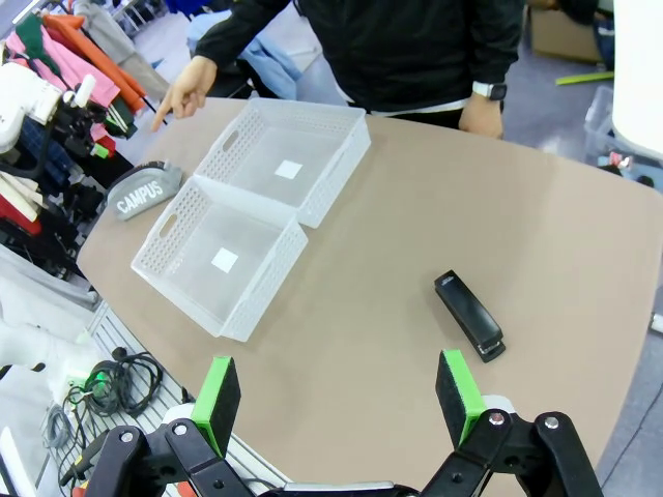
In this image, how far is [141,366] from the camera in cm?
79.4

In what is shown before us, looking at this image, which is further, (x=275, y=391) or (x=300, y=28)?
(x=300, y=28)

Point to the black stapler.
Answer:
[470, 315]

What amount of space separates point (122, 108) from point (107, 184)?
453mm

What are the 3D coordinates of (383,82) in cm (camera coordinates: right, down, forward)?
(10.3, -34.7, 69.3)

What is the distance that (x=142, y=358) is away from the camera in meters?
0.79

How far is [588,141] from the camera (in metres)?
1.39

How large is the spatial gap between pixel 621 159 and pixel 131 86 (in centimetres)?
223.0

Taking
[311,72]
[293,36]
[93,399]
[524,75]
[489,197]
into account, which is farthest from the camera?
[293,36]

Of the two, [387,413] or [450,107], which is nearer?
[387,413]

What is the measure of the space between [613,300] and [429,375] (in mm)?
262

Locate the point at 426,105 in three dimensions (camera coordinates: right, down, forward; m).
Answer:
(0.194, -0.311, 0.718)

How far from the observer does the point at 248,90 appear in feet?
7.46

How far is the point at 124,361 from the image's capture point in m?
0.79

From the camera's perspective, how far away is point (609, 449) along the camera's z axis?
2.940ft

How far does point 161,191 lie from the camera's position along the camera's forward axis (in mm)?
801

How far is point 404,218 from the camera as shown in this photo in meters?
0.56

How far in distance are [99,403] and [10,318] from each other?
1.13 meters
